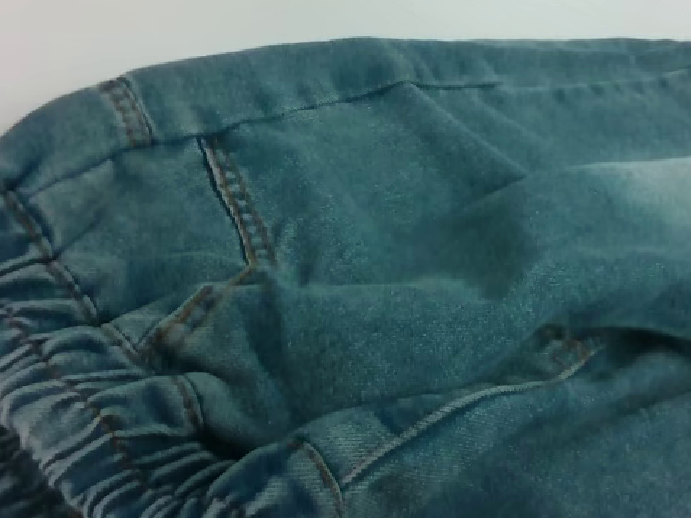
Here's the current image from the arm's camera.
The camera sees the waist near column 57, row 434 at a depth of 20 centimetres.
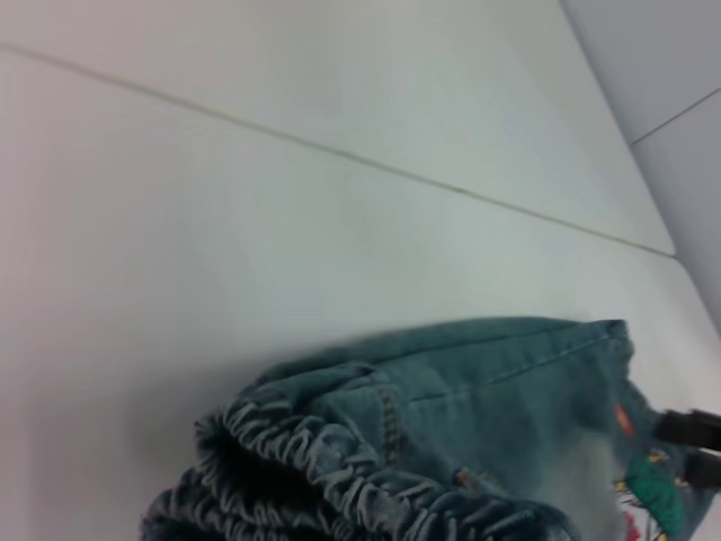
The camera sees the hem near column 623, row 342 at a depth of 60 centimetres.
